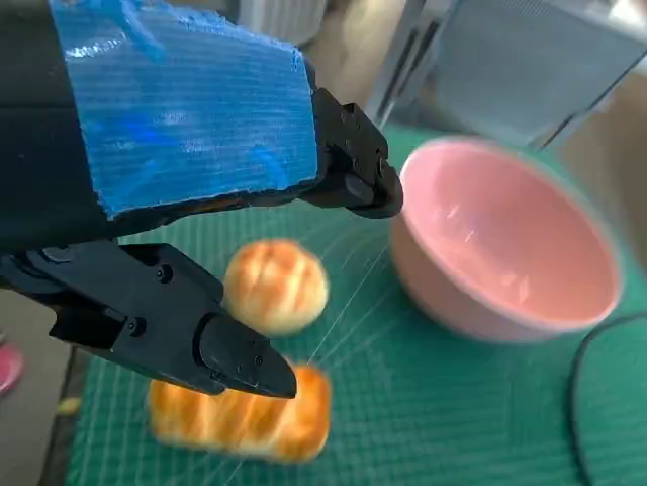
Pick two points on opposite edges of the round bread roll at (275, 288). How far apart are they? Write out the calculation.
True size ≈ 7.3 cm
Edges: (275, 239), (275, 335)
Size in pixels = 335 - 239 = 96 px
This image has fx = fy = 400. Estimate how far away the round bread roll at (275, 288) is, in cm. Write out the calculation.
Depth = focal length × true size / size in pixels = 400 × 7.3 / 96 = 30.4 cm
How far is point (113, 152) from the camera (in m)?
0.053
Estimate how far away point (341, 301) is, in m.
0.343
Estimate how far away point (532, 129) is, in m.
1.110
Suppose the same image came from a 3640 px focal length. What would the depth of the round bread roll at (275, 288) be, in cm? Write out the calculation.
Depth = focal length × true size / size in pixels = 3640 × 7.3 / 96 = 276.8 cm
